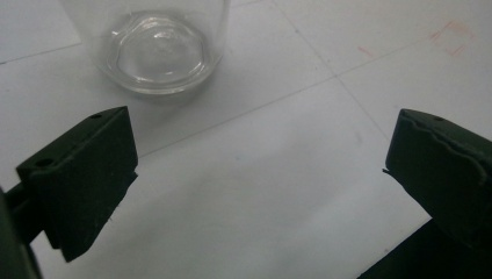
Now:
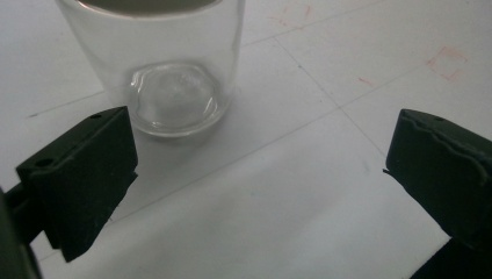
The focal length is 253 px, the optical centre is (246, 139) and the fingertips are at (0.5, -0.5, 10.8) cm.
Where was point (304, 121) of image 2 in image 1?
[298, 87]
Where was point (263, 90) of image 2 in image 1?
[256, 52]
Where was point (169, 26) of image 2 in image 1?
out of view
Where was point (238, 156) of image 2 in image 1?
[224, 119]
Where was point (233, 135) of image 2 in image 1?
[220, 96]
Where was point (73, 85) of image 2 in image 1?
[48, 34]
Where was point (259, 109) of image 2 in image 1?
[249, 72]
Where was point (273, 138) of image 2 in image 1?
[263, 103]
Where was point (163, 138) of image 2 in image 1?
[144, 96]
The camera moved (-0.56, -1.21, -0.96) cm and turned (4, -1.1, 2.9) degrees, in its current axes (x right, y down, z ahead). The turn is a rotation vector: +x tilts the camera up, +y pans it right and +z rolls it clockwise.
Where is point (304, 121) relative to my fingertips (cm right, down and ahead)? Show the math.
In image 1: (298, 87)
Lens distortion: small
With the camera's turn undone = (298, 87) rotated by (-4, 1.1, -2.9) degrees = (300, 102)
Disparity in y = 102 − 121 = -19 px
Pixels from centre = 102 − 139 = -37 px
Depth = (focal length × move down − pixels from centre × move ahead) ÷ disparity = (253 × (-1.21) − (-37) × (-0.96)) ÷ (-19) = (-306.13 − 35.52) ÷ (-19) = -341.65 ÷ (-19) = 18.0 cm
Right of the camera = (x − centre x) × depth ÷ focal length = (304 − 246) × 18.0 ÷ 253 = 4.1 cm
Down from the camera = (y − centre y) × depth ÷ focal length = (121 − 139) × 18.0 ÷ 253 = -1.3 cm
From the fingertips = (right, down, depth) − fingertips = (4.1, -1.3, 18.0) − (0.5, -0.5, 10.8) = (3.6, -0.8, 7.2) cm
Between the fingers? no
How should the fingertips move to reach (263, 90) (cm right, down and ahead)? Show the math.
In image 1: (256, 52)
Lens distortion: small
With the camera's turn undone = (256, 52) rotated by (-4, 1.1, -2.9) degrees = (257, 71)
Disparity in y = 71 − 90 = -19 px
Pixels from centre = 71 − 139 = -68 px
Depth = (focal length × move down − pixels from centre × move ahead) ÷ disparity = (253 × (-1.21) − (-68) × (-0.96)) ÷ (-19) = (-306.13 − 65.28) ÷ (-19) = -371.41 ÷ (-19) = 19.5 cm
Right of the camera = (x − centre x) × depth ÷ focal length = (263 − 246) × 19.5 ÷ 253 = 1.3 cm
Down from the camera = (y − centre y) × depth ÷ focal length = (90 − 139) × 19.5 ÷ 253 = -3.8 cm
From the fingertips = (right, down, depth) − fingertips = (1.3, -3.8, 19.5) − (0.5, -0.5, 10.8) = (0.8, -3.3, 8.7) cm
Between the fingers? no
